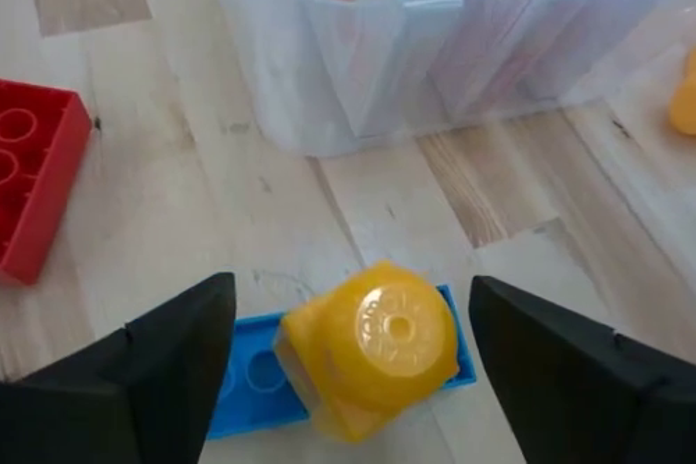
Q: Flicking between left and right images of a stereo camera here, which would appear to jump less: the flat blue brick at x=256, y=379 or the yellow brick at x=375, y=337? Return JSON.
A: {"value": "the flat blue brick"}
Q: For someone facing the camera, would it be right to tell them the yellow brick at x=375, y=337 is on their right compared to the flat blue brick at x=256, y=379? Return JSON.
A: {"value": "no"}
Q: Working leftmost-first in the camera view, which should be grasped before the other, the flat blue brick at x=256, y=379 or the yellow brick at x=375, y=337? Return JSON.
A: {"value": "the flat blue brick"}
